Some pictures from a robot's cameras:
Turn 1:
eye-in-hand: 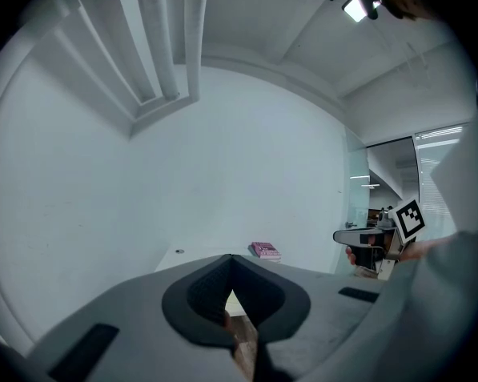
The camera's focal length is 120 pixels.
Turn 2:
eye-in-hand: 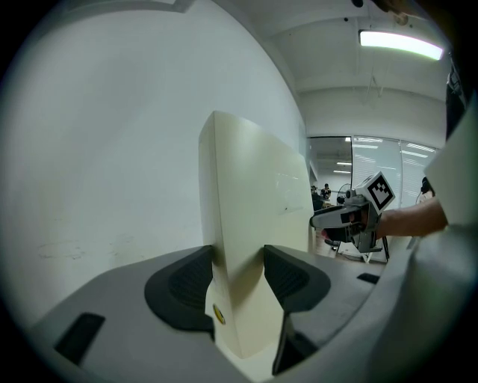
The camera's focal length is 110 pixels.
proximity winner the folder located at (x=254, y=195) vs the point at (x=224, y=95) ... The folder located at (x=254, y=195).
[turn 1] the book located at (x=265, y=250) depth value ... 85 centimeters.
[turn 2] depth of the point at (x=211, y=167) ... 10 centimeters.
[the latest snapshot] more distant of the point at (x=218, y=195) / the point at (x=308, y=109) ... The point at (x=308, y=109).
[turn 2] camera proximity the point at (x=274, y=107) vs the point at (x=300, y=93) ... The point at (x=274, y=107).
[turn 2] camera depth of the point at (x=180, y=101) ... 32 centimeters.
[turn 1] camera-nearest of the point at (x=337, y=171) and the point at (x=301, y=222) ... The point at (x=301, y=222).
